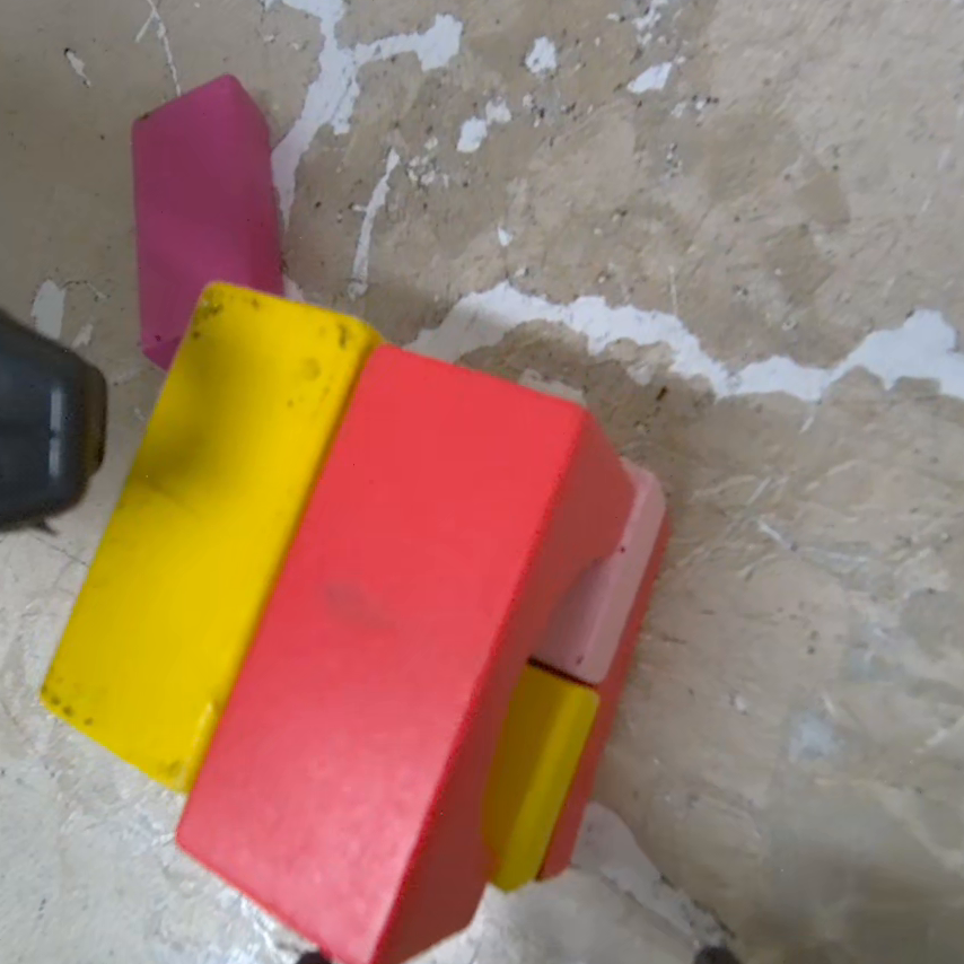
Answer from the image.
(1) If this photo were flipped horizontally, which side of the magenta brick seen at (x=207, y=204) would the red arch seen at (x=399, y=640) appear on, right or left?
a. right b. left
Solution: b
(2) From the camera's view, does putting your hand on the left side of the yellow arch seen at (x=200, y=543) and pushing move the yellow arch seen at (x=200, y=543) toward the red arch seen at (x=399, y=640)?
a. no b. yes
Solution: b
